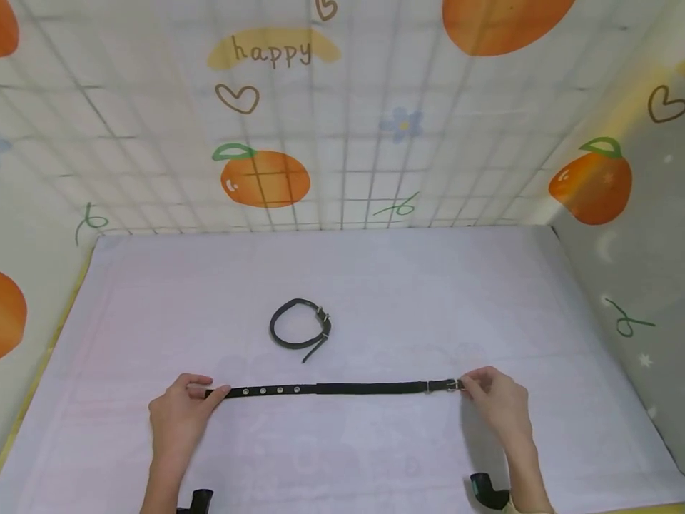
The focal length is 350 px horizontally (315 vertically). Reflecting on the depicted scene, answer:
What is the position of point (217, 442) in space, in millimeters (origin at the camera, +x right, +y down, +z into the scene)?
(-192, 316, 547)

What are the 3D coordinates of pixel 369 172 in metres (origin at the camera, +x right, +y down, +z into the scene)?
(0.050, -0.169, 0.637)

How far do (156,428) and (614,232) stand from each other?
809mm

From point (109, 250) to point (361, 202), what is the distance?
54.7 cm

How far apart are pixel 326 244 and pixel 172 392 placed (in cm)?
41.5

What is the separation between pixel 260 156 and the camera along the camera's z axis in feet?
1.929

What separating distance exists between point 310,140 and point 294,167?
70 millimetres

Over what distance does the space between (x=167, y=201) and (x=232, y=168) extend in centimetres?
18.1

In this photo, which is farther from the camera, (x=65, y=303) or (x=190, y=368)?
(x=65, y=303)

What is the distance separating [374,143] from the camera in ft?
1.883

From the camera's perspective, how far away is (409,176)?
650mm

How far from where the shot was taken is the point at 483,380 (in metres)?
0.565

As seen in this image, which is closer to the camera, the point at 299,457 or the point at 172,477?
the point at 172,477

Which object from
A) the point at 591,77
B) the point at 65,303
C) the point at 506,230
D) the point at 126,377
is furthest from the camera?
the point at 506,230

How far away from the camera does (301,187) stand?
67.1cm

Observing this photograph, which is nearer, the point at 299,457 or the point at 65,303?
the point at 299,457

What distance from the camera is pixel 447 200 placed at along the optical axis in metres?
0.723

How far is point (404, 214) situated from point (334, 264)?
191 millimetres

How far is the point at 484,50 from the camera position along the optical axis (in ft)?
1.449

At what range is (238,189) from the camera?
2.165 feet

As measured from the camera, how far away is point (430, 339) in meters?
0.640

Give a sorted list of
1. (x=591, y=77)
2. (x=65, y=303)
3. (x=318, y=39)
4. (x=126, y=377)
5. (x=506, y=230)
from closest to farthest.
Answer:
1. (x=318, y=39)
2. (x=591, y=77)
3. (x=126, y=377)
4. (x=65, y=303)
5. (x=506, y=230)

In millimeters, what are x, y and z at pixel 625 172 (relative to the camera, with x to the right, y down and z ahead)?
(475, -157, 581)
